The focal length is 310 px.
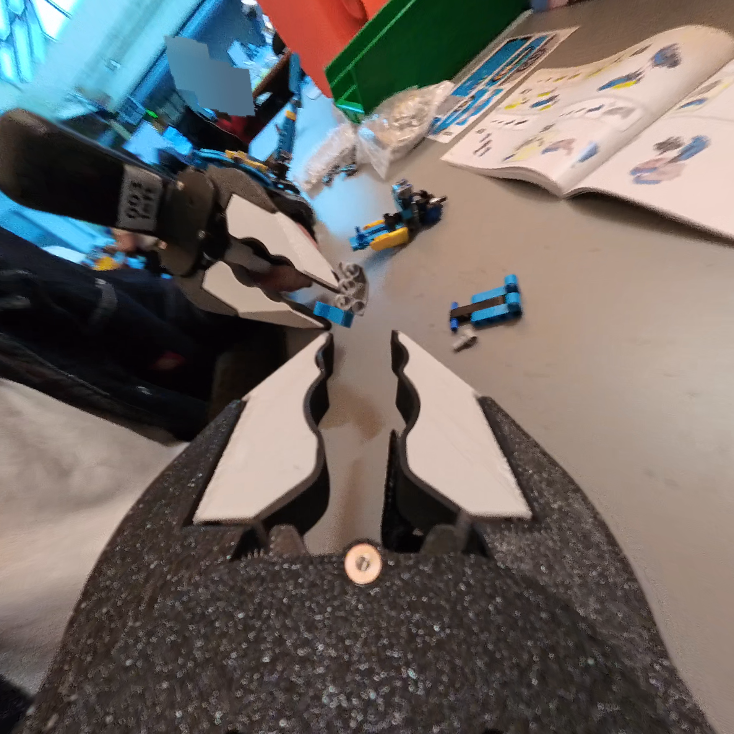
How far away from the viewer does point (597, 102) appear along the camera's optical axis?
0.226m

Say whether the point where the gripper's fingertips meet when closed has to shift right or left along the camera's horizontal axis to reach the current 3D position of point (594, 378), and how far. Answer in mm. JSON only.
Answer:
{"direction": "right", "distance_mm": 114}

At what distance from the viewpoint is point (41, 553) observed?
203 millimetres

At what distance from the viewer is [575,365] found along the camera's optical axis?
0.161 meters

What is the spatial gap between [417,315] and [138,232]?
21.6cm

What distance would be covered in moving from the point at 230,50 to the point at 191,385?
594.5cm

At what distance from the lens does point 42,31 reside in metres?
3.762

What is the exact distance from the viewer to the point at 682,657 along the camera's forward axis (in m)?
0.098

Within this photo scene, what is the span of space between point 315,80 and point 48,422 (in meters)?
0.969

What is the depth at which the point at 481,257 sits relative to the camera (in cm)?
24.1

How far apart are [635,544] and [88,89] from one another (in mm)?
6775

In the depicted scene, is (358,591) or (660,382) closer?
(358,591)

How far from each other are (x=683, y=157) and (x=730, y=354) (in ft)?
0.401

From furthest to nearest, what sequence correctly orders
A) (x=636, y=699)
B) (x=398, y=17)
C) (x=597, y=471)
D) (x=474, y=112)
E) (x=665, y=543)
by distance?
(x=398, y=17)
(x=474, y=112)
(x=597, y=471)
(x=665, y=543)
(x=636, y=699)

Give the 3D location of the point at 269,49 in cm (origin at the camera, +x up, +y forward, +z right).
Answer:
(347.0, 337.0, -106.5)

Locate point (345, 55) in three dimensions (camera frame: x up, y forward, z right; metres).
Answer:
(0.562, 0.555, -0.040)

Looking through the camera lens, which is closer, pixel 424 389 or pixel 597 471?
pixel 424 389

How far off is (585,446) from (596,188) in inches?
6.46

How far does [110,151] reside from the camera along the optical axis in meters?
0.181

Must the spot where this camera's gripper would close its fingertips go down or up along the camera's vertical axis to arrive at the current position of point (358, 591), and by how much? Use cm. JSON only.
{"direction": "down", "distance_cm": 5.1}

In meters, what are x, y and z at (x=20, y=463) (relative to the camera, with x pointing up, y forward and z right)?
(-0.070, 0.223, -0.251)

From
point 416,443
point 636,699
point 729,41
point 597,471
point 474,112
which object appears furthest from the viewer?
point 474,112

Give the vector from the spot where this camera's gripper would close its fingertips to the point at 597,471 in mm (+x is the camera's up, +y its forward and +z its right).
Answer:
(-61, -18, 101)

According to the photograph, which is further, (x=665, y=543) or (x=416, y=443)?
(x=665, y=543)

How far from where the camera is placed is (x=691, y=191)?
6.43 inches

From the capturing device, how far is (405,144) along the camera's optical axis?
1.286 ft

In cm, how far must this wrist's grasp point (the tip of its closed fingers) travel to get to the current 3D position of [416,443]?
8.2
